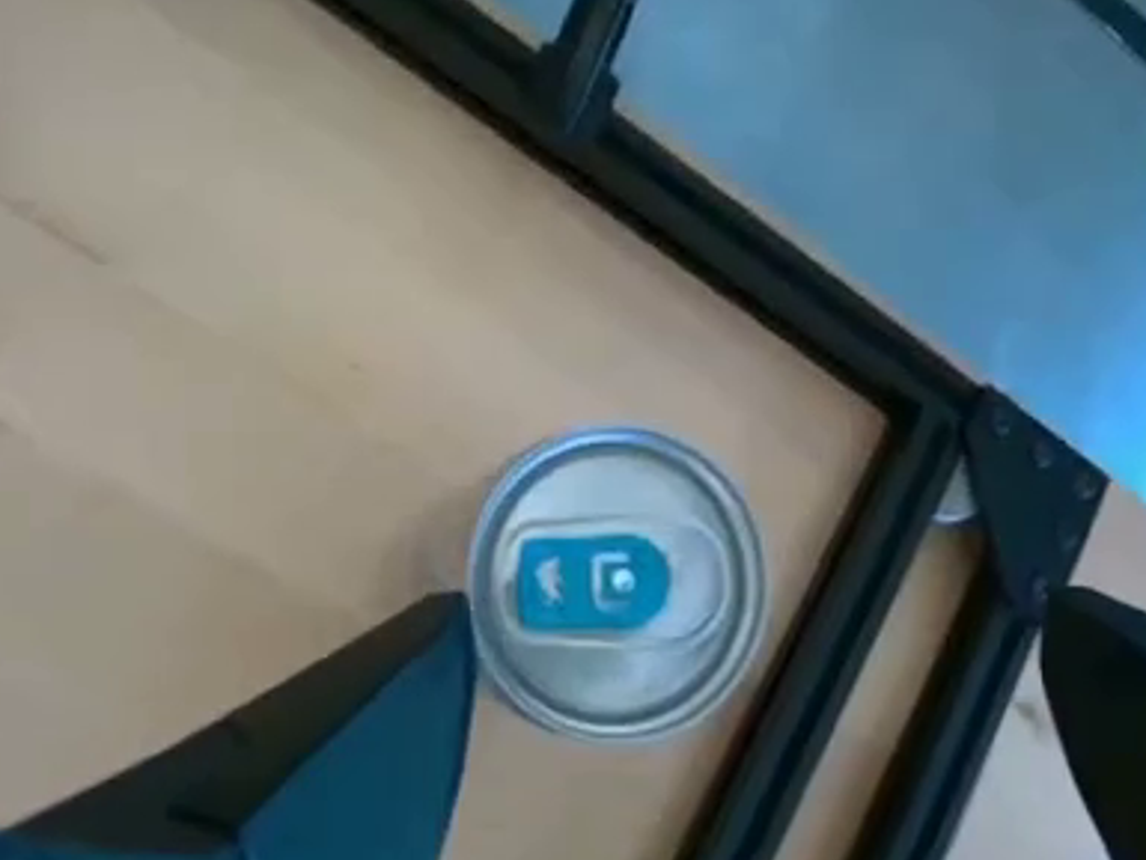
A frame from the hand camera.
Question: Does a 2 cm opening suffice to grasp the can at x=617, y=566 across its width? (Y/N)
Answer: N

